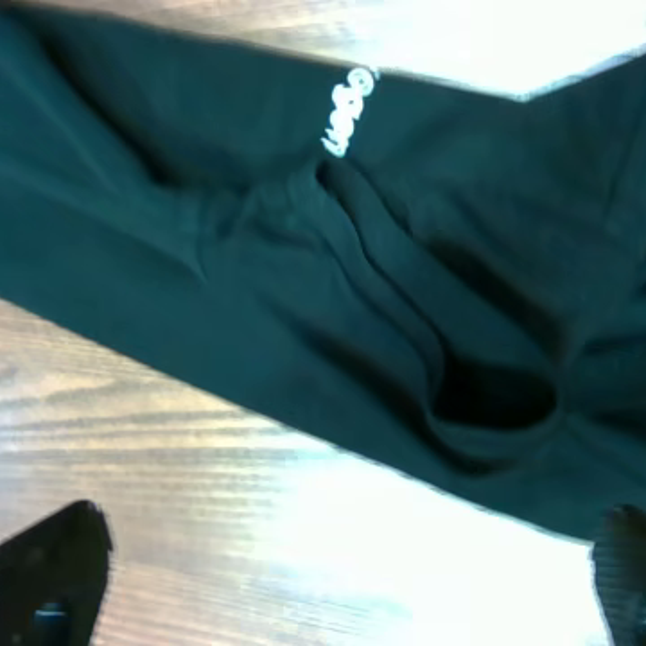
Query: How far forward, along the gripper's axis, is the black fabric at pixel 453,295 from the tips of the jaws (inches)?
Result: 5.9 in
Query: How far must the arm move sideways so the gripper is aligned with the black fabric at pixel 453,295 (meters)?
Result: right by 0.041 m
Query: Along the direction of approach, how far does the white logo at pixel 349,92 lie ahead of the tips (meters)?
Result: 0.181 m
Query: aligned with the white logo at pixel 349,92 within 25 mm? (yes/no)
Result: no
